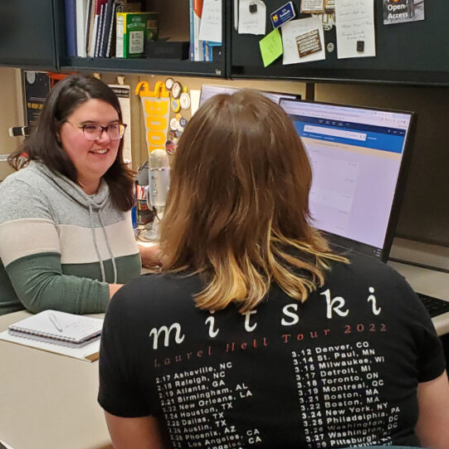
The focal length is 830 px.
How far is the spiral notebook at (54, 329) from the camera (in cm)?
190.4
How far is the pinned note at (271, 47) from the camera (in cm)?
217.6
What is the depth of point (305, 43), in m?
2.098
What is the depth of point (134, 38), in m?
2.736
